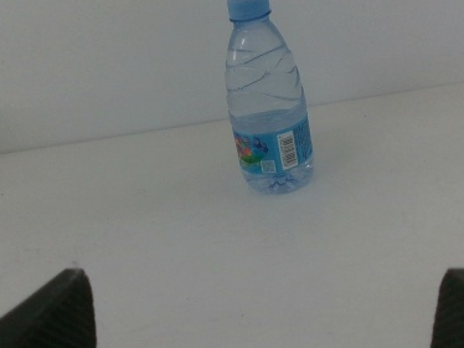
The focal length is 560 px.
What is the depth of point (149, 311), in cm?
38.5
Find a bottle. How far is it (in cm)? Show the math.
Position in the image: (266, 98)
Endpoints: (228, 98), (302, 86)
Apparent size = √((302 - 228)² + (98 - 86)²) = 75 px
Physical size ≈ 6.3 cm
Depth = focal length · physical size / apparent size = 560 · 6.3 / 75 = 47.0 cm
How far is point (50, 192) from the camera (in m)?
0.579
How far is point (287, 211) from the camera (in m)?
0.461
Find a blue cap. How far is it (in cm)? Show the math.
Position in the image: (249, 5)
Endpoints: (229, 9), (268, 1)
Apparent size = √((268 - 229)² + (9 - 1)²) = 40 px
Physical size ≈ 3.0 cm
Depth = focal length · physical size / apparent size = 560 · 3.0 / 40 = 42.0 cm
